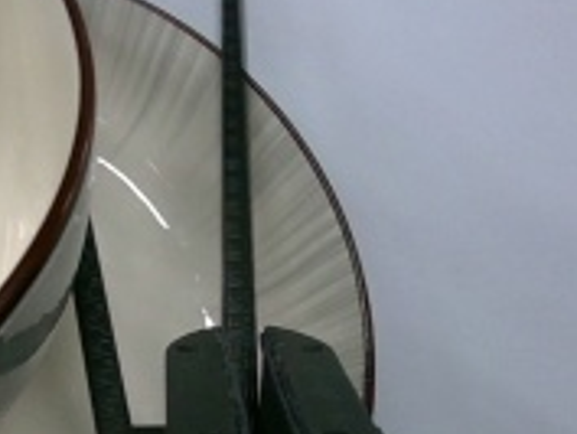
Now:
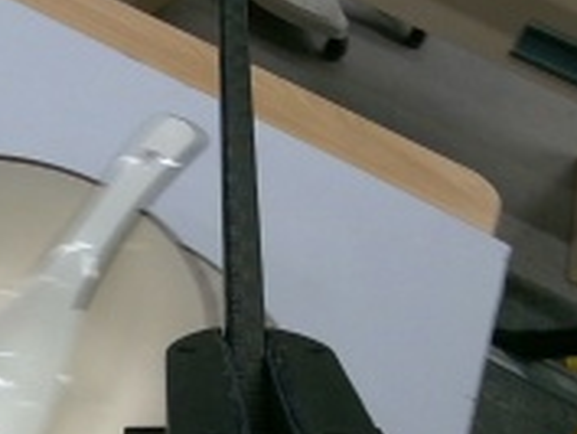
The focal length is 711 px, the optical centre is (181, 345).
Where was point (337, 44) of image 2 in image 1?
out of view
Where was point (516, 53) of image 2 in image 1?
out of view
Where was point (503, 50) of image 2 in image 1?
out of view
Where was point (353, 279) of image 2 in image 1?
[511, 99]
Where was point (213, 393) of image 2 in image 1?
on the gripper
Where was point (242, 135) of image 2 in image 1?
out of view
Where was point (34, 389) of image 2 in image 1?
out of view
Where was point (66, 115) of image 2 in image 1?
out of view
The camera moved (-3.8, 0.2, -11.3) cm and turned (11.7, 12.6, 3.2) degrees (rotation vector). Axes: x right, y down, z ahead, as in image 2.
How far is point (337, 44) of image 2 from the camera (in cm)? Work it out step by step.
Match in image 1: out of view, so can't triangulate
Depth by eye: about 174.7 cm
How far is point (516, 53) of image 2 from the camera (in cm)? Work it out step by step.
Match in image 1: out of view, so can't triangulate
Depth by eye: about 118.7 cm
